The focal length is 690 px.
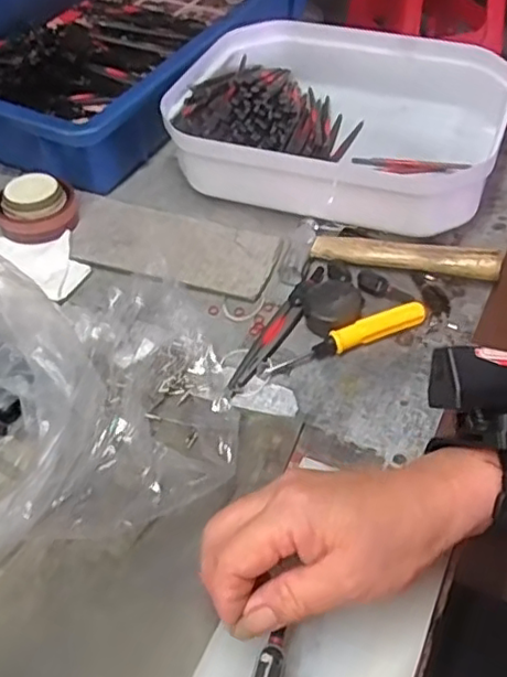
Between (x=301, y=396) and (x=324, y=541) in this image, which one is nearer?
(x=324, y=541)

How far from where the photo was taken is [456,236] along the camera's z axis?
52.7 centimetres

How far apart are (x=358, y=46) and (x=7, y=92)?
32.4 centimetres

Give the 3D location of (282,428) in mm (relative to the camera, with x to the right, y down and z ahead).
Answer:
(18, 54, 419)

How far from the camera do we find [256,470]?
16.06 inches

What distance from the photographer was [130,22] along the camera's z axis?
74.1 centimetres

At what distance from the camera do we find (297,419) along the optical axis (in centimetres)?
42.5

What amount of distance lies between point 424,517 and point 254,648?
9.6cm

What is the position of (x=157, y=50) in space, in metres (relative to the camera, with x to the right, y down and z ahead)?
(-0.103, -0.311, 0.737)

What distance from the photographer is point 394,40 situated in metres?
0.613

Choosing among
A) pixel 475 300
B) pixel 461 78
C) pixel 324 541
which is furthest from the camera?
pixel 461 78

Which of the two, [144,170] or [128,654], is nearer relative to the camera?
[128,654]

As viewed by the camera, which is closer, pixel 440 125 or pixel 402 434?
pixel 402 434

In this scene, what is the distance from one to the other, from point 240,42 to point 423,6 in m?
1.572

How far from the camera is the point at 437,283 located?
486mm

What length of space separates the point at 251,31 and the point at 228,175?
0.656 ft

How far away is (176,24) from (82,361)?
480 mm

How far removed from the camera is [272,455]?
41.1 cm

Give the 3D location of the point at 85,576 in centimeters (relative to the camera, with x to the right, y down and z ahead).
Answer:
(-8.5, 12.1, 37.2)

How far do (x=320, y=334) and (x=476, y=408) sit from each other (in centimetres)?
17.6

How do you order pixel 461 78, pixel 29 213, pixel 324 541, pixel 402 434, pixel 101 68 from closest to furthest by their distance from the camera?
pixel 324 541
pixel 402 434
pixel 29 213
pixel 461 78
pixel 101 68

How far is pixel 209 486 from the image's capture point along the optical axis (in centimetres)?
37.4

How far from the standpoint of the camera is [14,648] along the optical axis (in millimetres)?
355
